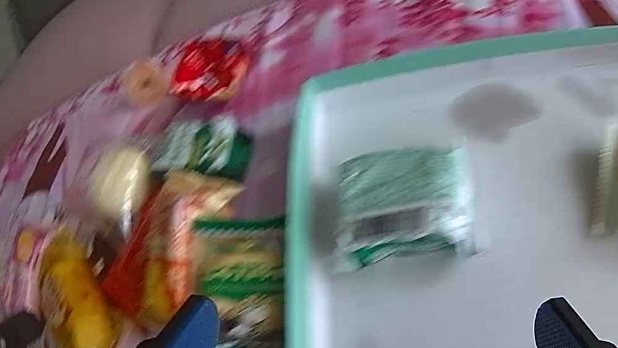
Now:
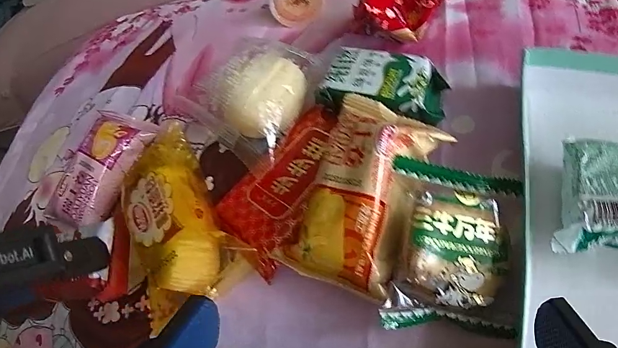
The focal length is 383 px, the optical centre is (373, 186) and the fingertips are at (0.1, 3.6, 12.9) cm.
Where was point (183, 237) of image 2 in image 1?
[77, 316]
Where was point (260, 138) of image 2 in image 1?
[118, 224]
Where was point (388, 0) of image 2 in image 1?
[195, 72]
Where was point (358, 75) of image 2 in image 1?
[174, 151]
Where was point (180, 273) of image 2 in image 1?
[83, 342]
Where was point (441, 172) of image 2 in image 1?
[228, 225]
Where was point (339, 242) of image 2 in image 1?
[161, 299]
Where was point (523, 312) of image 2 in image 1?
[291, 341]
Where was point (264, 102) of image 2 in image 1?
[114, 194]
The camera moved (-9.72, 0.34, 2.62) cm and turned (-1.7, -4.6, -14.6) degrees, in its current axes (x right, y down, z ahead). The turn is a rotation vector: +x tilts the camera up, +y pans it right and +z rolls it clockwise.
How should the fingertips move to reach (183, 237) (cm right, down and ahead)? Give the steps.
Match in image 1: (77, 316)
Lens distortion: too large to triangulate
Depth ≈ 16.8 cm
Right of the camera ≈ -9.2 cm
Down from the camera ≈ 2.5 cm
From the fingertips = (right, down, depth) - fingertips = (-9.2, 2.5, 16.8) - (0.1, 3.6, 12.9) = (-9.3, -1.1, 3.9) cm
Would the fingertips close on that exact spot? no
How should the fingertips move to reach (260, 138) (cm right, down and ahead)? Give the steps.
Match in image 1: (118, 224)
Lens distortion: too large to triangulate
Depth ≈ 22.2 cm
Right of the camera ≈ -6.8 cm
Down from the camera ≈ -2.9 cm
From the fingertips = (right, down, depth) - fingertips = (-6.8, -2.9, 22.2) - (0.1, 3.6, 12.9) = (-6.9, -6.5, 9.3) cm
Would the fingertips close on that exact spot? no
